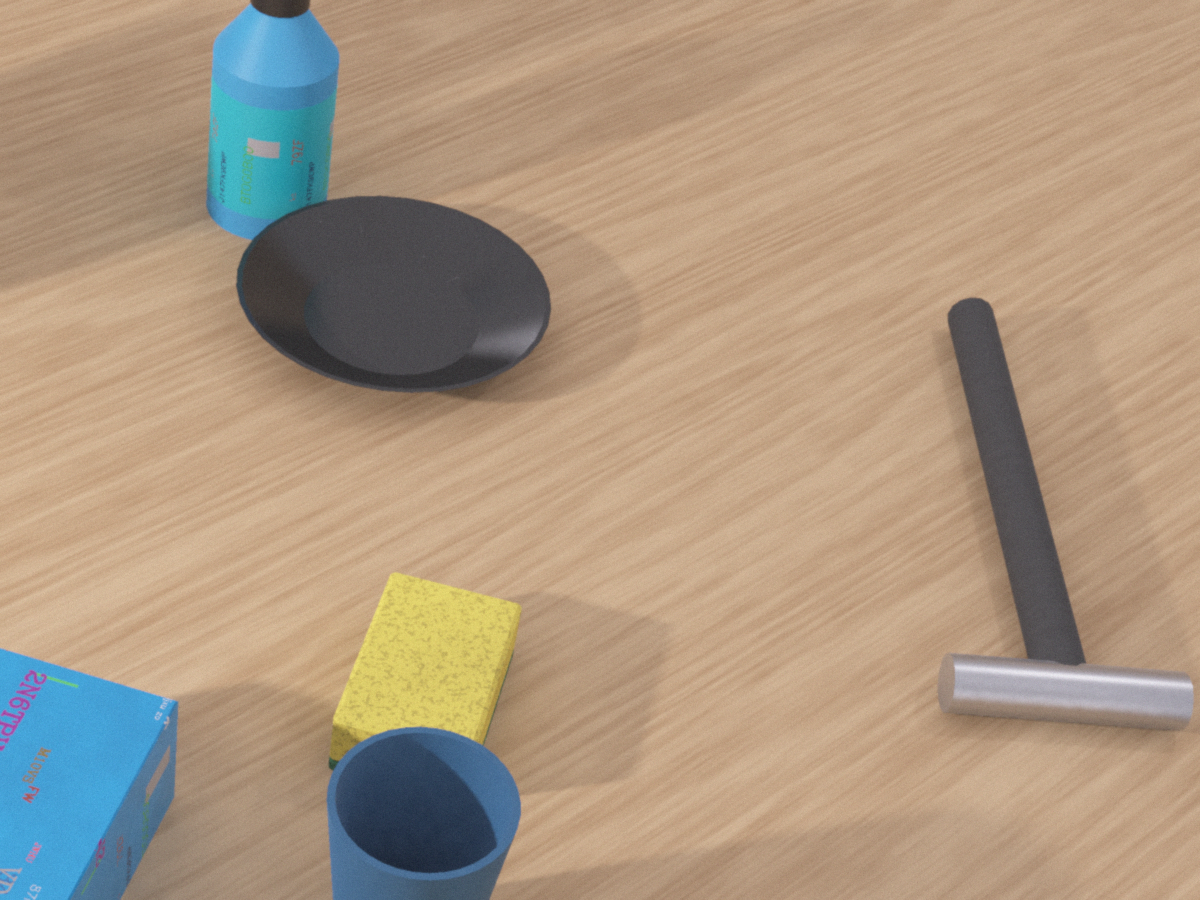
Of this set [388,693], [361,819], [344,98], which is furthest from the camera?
[344,98]

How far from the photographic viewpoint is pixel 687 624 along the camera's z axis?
102.5 centimetres

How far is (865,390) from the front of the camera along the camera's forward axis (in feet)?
3.844

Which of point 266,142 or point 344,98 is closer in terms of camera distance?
point 266,142

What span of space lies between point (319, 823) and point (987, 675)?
30.1cm

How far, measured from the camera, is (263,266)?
3.750 feet

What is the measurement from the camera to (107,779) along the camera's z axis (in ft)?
2.740

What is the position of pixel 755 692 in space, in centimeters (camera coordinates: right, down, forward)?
(6.9, 10.8, 100.0)

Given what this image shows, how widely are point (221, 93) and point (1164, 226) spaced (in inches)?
22.06

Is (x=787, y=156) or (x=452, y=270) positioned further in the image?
(x=787, y=156)

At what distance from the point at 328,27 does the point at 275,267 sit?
258 mm

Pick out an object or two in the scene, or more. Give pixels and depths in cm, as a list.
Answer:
- hammer [1036,577]: 104.9 cm
- sponge [427,664]: 93.8 cm

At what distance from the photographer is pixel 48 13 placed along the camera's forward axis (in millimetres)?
1316

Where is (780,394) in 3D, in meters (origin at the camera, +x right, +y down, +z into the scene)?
(0.093, -0.029, 1.158)

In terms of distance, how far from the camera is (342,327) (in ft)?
3.733

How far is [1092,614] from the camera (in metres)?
1.072

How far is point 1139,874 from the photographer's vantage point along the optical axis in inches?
37.64

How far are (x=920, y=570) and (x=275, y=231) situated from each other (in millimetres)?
372
